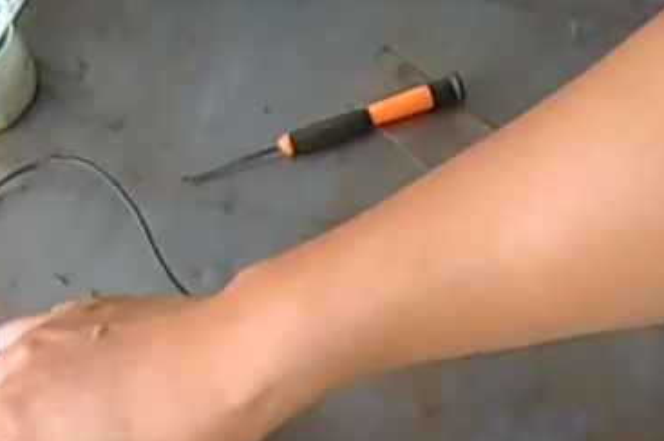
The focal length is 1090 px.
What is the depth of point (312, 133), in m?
0.54
